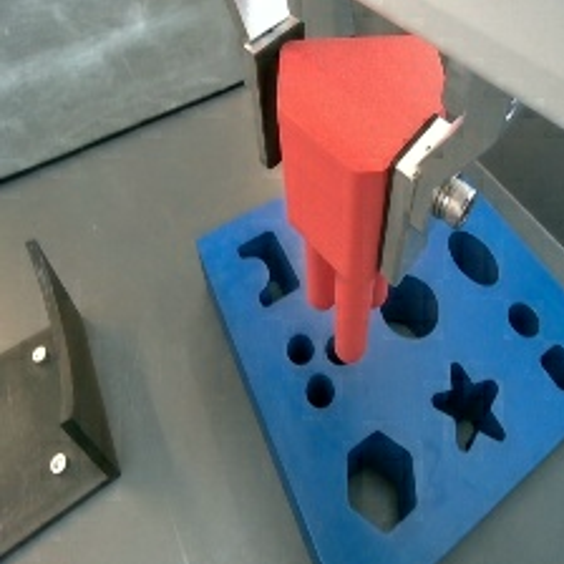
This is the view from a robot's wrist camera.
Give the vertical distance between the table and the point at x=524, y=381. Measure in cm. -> It's 4.9 cm up.
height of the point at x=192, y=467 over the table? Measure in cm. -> It's 0.0 cm up.
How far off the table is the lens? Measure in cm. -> The camera is at 27.9 cm.
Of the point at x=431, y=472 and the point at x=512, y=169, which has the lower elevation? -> It's the point at x=512, y=169.
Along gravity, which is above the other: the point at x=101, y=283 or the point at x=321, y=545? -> The point at x=321, y=545 is higher.
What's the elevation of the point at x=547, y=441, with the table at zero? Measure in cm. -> It's 4.9 cm up.
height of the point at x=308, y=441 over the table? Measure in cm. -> It's 4.9 cm up.
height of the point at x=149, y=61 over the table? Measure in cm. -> Its height is 3.8 cm.
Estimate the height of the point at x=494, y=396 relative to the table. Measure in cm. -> It's 4.5 cm up.
